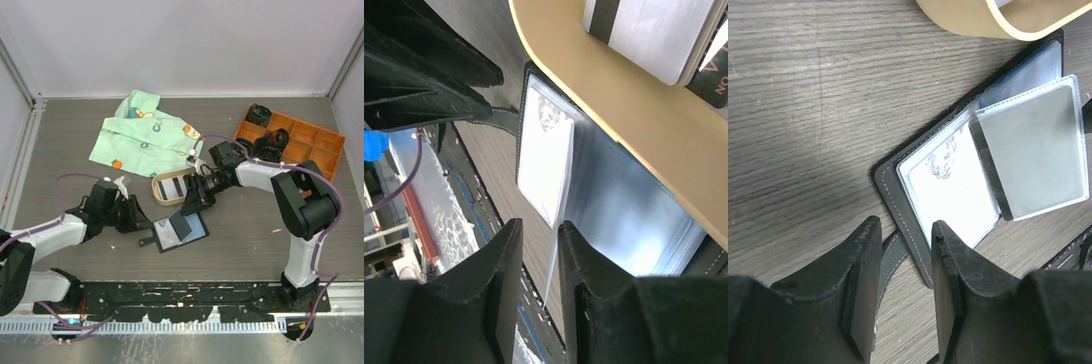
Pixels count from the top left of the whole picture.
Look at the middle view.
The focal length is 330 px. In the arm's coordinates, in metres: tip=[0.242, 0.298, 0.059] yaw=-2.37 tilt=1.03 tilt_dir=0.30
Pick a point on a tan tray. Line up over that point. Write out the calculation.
Tan tray: at (682, 151)
Spot straight below the gripper: (608, 199)
Error right in the image ≈ 0.052 m
Error up in the image ≈ 0.048 m
Image right, in the arm's axes = (cos(yaw), sin(yaw)) = (cos(-2.37), sin(-2.37)) = (-0.717, -0.697)
Image up, in the arm's axes = (-sin(yaw), cos(yaw)) = (0.697, -0.717)
Move = error right × image right + error up × image up = 0.052 × (-0.717, -0.697) + 0.048 × (0.697, -0.717) = (-0.004, -0.071) m
New position = tip + move = (0.242, 0.298) + (-0.004, -0.071) = (0.238, 0.227) m
Distance to move = √((-0.004)² + (-0.071)²) = 0.071 m
Lined up to begin with (within 0.02 m)? 0.071 ≥ 0.02, so no
